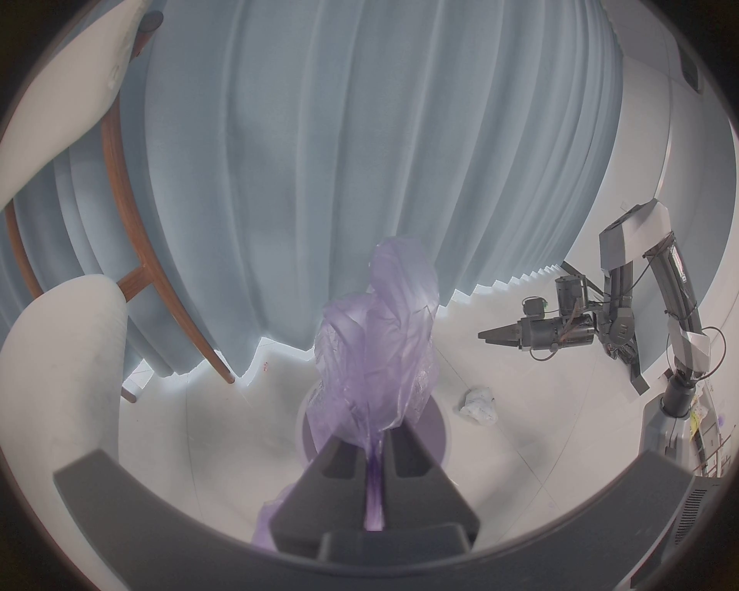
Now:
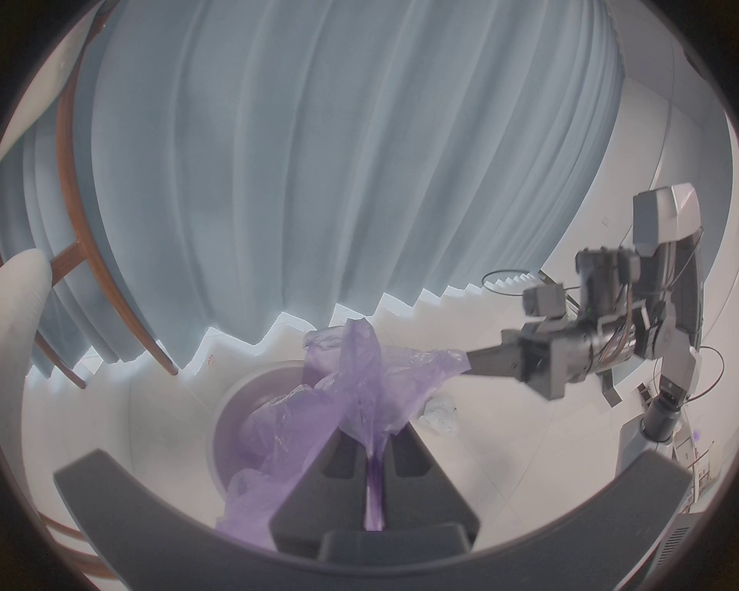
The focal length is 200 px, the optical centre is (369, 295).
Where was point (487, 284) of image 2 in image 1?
[513, 279]
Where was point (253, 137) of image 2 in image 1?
[310, 166]
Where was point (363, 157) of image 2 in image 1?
[405, 179]
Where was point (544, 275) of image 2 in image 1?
[568, 265]
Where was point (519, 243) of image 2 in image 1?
[541, 238]
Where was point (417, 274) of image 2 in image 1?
[450, 277]
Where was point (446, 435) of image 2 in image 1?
[486, 424]
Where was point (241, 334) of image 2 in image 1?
[294, 342]
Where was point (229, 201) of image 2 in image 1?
[292, 224]
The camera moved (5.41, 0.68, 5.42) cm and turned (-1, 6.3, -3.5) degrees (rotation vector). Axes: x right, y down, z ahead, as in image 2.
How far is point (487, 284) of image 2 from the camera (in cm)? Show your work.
Same point in image 1: (513, 279)
Lens distortion: too large to triangulate
Depth ≈ 118.0 cm
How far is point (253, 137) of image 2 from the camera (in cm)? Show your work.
Same point in image 1: (310, 166)
Lens distortion: too large to triangulate
Depth ≈ 21.7 cm
